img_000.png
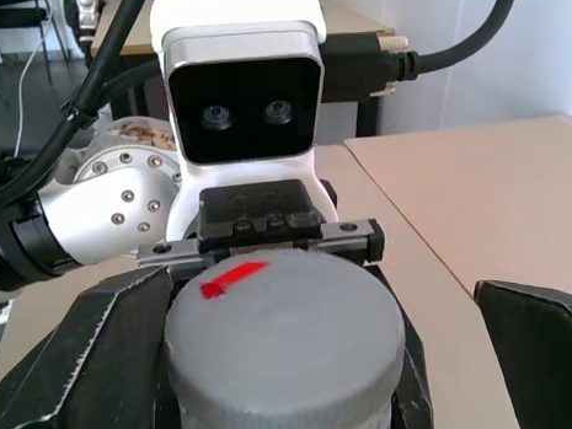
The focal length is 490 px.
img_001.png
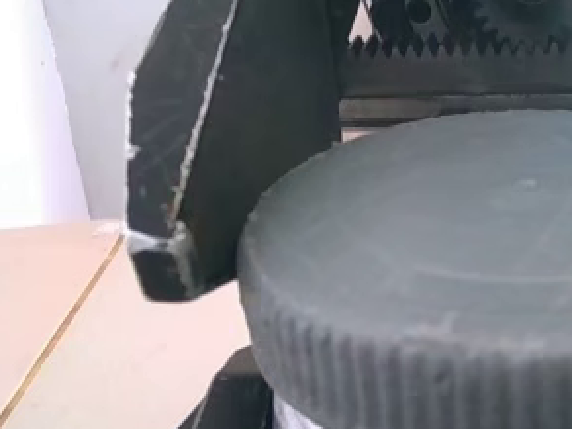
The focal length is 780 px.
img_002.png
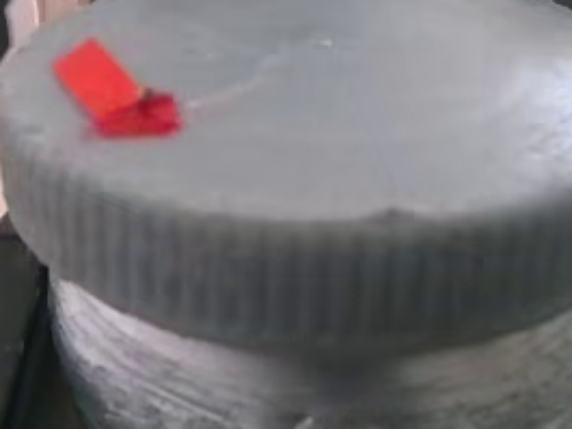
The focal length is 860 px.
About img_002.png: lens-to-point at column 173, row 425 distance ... 6 centimetres
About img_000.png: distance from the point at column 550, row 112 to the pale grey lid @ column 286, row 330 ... 86 centimetres
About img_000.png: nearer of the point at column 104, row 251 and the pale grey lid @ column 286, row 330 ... the pale grey lid @ column 286, row 330
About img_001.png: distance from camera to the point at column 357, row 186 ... 7 centimetres
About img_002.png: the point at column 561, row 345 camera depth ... 6 centimetres
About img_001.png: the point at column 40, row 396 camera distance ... 44 centimetres
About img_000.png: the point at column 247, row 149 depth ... 15 centimetres
